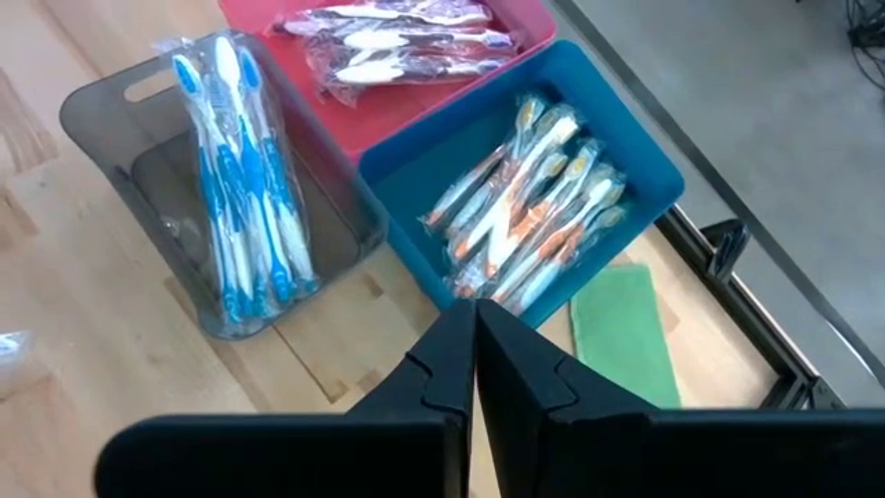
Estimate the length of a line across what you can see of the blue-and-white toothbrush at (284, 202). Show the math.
Physical span: about 18.3 cm
Opposite edges: (242, 47), (309, 292)
Span in the image = sqrt((309 - 242)^2 + (292 - 47)^2) = 254 px
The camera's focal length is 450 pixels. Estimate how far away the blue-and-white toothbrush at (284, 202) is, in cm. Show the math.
Distance from the camera = focal length * physical span / span in the image = 450 * 18.3 / 254 = 32.4 cm
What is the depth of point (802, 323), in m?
1.620
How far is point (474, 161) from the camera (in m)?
0.436
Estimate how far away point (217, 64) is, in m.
0.302
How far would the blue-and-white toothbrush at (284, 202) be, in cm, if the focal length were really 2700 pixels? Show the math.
Distance from the camera = focal length * physical span / span in the image = 2700 * 18.3 / 254 = 194.5 cm
